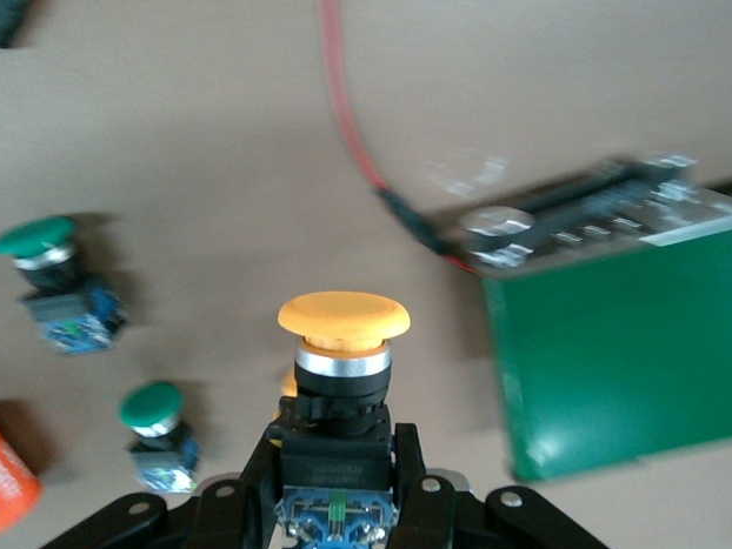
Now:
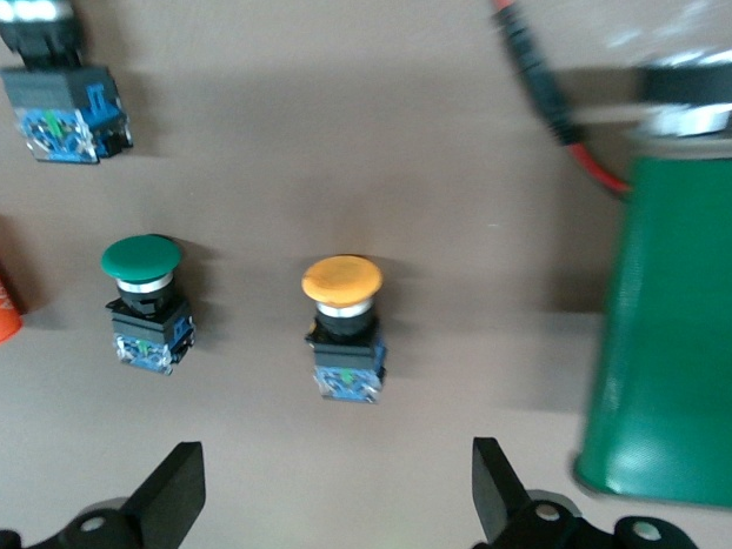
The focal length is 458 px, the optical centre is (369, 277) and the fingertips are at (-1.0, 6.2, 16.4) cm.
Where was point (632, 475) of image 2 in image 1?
[549, 460]
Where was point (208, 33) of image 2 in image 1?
[175, 235]
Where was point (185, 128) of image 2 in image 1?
[166, 299]
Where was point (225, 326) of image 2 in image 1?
[224, 436]
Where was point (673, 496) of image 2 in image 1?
[581, 465]
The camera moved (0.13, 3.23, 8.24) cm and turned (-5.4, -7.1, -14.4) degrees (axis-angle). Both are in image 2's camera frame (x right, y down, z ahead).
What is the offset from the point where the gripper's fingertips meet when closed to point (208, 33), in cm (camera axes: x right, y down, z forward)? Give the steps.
Match in image 1: (175, 235)
Lens distortion: small
With the camera's turn undone = (175, 235) rotated by (5.4, 7.1, 14.4) degrees = (257, 155)
Shift in y = 155 − 33 = 122 px
Pixels from centre = 155 − 277 = -122 px
Depth = (focal length × move down − pixels from centre × move ahead) ÷ shift = (458 × 3.23 − (-122) × 8.24) ÷ 122 = (1479.34 − (-1005.28)) ÷ 122 = 2484.62 ÷ 122 = 20.4 cm
Right of the camera ≈ -7.3 cm
Down from the camera ≈ -11.0 cm
From the fingertips = (right, down, depth) − fingertips = (-7.3, -11.0, 20.4) − (-1.0, 6.2, 16.4) = (-6.3, -17.2, 4.0) cm
Would closing now pinch that exact spot? no
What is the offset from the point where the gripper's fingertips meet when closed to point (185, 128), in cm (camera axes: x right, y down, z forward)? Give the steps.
Match in image 1: (166, 299)
Lens distortion: small
With the camera's turn undone = (166, 299) rotated by (5.4, 7.1, 14.4) degrees = (236, 214)
Shift in y = 214 − 128 = 86 px
Pixels from centre = 214 − 277 = -63 px
Depth = (focal length × move down − pixels from centre × move ahead) ÷ shift = (458 × 3.23 − (-63) × 8.24) ÷ 86 = (1479.34 − (-519.12)) ÷ 86 = 1998.46 ÷ 86 = 23.2 cm
Right of the camera ≈ -9.5 cm
Down from the camera ≈ -7.7 cm
From the fingertips = (right, down, depth) − fingertips = (-9.5, -7.7, 23.2) − (-1.0, 6.2, 16.4) = (-8.5, -13.9, 6.8) cm
Would closing now pinch that exact spot? no
